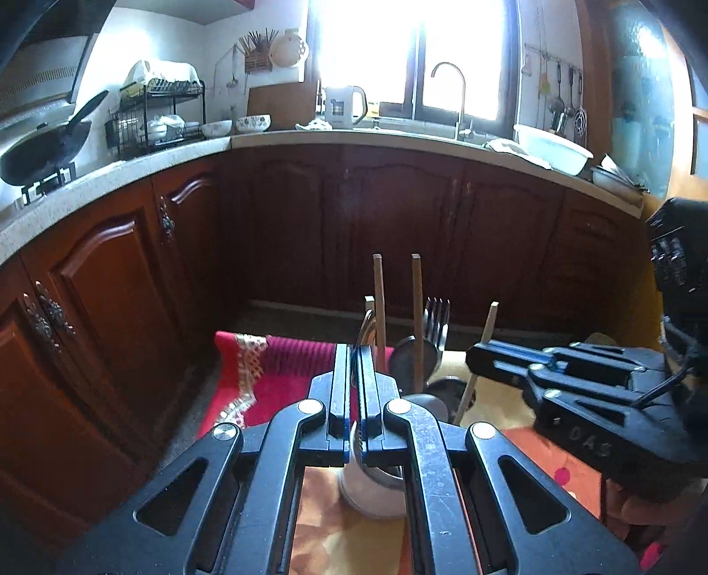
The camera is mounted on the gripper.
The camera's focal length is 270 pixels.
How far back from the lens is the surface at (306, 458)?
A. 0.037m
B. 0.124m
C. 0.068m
C.
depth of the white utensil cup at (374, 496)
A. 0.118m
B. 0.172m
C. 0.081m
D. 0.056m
B.
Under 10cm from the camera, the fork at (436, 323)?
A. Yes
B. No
B.
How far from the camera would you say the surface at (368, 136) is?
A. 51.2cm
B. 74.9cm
B.
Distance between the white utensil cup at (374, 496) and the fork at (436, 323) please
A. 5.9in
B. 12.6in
A.
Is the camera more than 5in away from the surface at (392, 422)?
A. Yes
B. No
B.
